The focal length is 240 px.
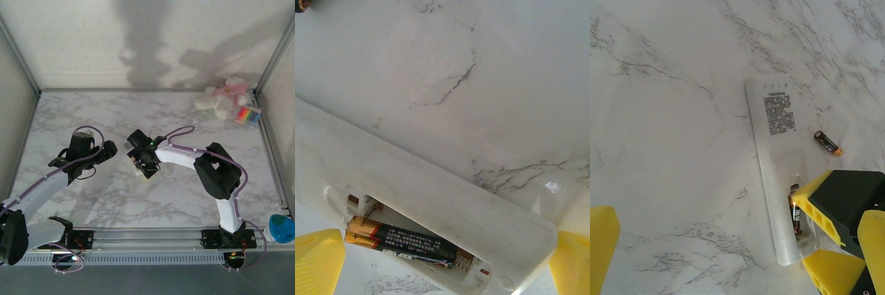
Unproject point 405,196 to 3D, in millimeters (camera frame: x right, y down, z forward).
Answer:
(-13, 17, 84)

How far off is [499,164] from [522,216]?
0.75 inches

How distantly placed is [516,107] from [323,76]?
76mm

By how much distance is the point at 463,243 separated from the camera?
79 mm

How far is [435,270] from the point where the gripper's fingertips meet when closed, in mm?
12

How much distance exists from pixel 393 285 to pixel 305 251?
0.10m

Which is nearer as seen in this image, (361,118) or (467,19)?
(467,19)

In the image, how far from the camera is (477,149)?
0.284 ft

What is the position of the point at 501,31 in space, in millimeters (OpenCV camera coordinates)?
(16, -32, 67)

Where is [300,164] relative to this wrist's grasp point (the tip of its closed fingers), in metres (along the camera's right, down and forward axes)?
(-0.056, -0.030, 0.001)

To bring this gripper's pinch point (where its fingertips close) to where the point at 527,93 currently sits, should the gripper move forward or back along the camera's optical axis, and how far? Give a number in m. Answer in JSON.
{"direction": "back", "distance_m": 0.021}

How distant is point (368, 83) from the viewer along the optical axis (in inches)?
3.57

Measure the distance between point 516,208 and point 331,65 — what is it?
8.7 centimetres

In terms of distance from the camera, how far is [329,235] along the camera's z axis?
8.4cm

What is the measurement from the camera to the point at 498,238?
3.02 inches

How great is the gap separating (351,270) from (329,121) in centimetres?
12.1

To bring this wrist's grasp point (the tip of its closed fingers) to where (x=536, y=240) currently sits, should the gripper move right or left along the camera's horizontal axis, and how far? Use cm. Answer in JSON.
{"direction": "right", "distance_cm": 2.8}

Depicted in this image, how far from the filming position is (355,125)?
10.3 cm

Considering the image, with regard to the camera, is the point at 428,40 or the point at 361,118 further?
the point at 361,118

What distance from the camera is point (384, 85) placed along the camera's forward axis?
88 millimetres

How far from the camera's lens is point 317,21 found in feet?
0.28

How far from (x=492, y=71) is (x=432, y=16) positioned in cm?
2.4

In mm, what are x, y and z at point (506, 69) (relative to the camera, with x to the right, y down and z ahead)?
(19, -23, 71)

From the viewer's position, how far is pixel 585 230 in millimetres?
86
